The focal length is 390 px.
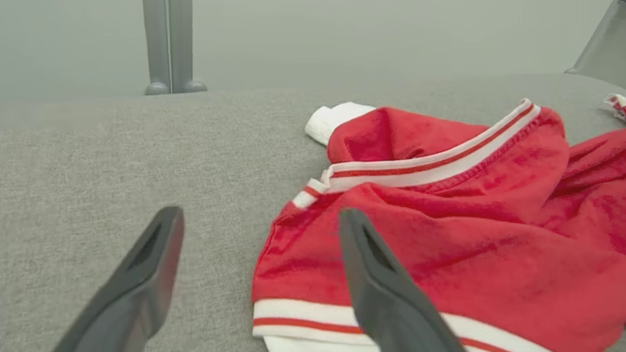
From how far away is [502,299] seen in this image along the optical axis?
187 mm

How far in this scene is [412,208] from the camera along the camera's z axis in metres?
0.21

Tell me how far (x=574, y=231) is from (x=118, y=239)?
0.27m

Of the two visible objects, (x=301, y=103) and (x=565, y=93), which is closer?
(x=301, y=103)

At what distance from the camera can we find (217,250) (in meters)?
0.20

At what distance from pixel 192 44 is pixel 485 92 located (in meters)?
0.43

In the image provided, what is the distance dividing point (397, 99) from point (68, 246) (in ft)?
1.09

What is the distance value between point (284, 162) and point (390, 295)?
206mm

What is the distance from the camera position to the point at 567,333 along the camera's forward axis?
0.601 feet

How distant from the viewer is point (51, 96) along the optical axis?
565 millimetres

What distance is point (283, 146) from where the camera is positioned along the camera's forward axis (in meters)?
0.30

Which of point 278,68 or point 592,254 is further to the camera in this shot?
point 278,68

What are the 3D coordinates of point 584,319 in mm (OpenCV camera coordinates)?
(121, 65, 189)

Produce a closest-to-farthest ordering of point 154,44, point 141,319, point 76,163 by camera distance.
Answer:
1. point 141,319
2. point 76,163
3. point 154,44

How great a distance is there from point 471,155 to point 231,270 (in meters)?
0.14

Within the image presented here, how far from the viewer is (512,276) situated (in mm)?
194

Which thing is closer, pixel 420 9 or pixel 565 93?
pixel 565 93

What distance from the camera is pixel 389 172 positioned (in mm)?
214

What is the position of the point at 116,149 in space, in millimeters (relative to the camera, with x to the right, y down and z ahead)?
(-139, -20, 261)

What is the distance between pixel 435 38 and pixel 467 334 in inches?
30.10

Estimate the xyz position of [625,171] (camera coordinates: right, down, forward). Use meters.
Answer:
(0.203, -0.002, 0.286)

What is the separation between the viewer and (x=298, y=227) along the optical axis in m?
0.20

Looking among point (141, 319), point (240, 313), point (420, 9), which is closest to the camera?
point (141, 319)
